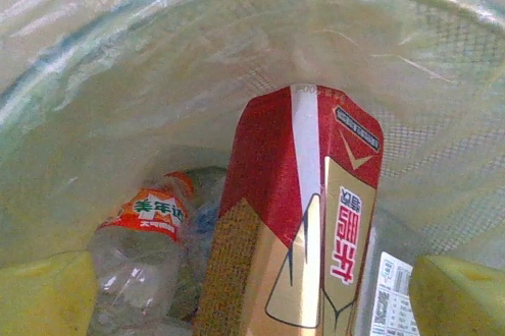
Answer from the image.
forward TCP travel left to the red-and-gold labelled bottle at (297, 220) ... 5.7 centimeters
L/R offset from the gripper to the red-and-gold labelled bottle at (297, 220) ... 1.8 centimeters right
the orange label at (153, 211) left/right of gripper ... Left
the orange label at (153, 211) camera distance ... 24.4 centimeters
